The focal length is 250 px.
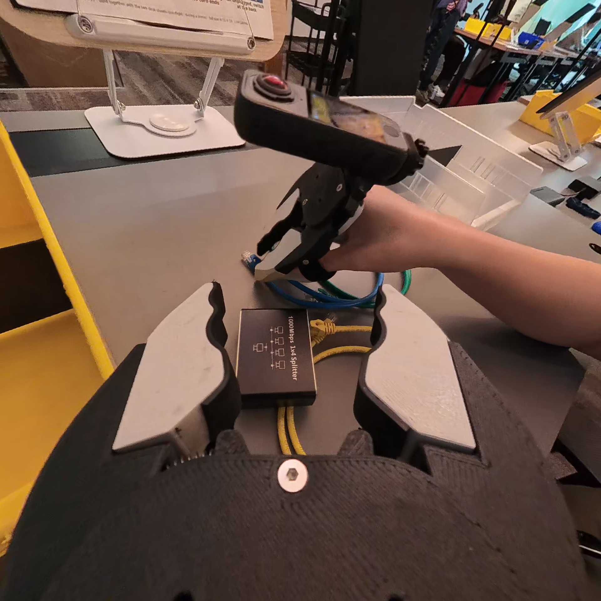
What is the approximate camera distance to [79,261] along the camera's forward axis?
10.13 inches

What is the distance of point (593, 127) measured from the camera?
0.99 metres

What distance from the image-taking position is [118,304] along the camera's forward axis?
0.24 m

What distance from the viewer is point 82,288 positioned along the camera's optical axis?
24.1cm

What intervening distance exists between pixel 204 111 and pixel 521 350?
632 millimetres

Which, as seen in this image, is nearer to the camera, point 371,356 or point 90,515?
point 90,515

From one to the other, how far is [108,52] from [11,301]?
325mm

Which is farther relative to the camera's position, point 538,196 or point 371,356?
point 538,196

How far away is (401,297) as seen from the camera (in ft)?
0.36

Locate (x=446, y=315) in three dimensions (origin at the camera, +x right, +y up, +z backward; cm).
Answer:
(18.4, -2.0, -31.8)

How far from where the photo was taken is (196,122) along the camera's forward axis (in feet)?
1.53

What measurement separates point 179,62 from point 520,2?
3287 mm

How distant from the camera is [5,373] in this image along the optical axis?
0.19 m

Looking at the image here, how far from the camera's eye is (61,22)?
25.2cm

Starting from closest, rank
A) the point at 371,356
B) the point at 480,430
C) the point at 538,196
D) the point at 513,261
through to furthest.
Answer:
the point at 480,430 → the point at 371,356 → the point at 513,261 → the point at 538,196

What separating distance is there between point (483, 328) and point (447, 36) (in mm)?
4409

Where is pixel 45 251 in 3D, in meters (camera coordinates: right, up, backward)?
(-0.177, 0.034, -0.175)

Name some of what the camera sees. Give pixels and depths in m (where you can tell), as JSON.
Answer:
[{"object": "yellow bin", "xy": [39, 357], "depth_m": 0.198}, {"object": "black switch", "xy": [274, 354], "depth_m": 0.208}, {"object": "white stand", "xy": [162, 130], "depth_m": 0.419}, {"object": "clear plastic rack", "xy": [455, 182]}]
